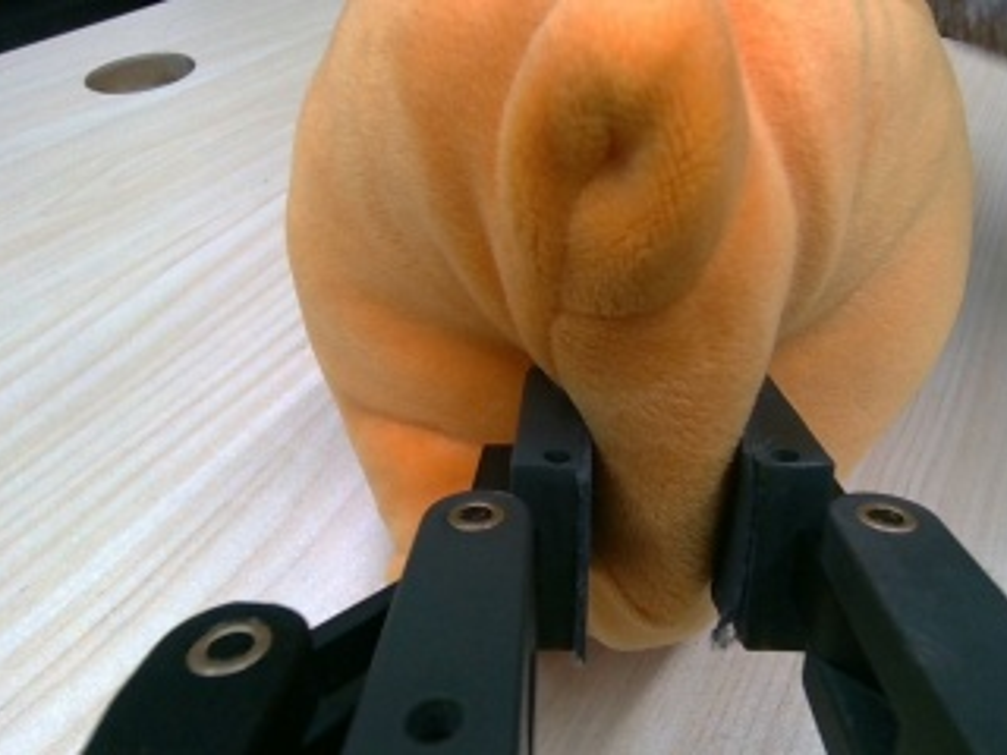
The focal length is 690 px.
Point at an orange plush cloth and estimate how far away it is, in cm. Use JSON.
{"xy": [630, 193], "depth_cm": 6.5}
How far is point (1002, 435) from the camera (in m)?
0.173
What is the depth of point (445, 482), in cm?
10.0
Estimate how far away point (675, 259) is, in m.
0.067
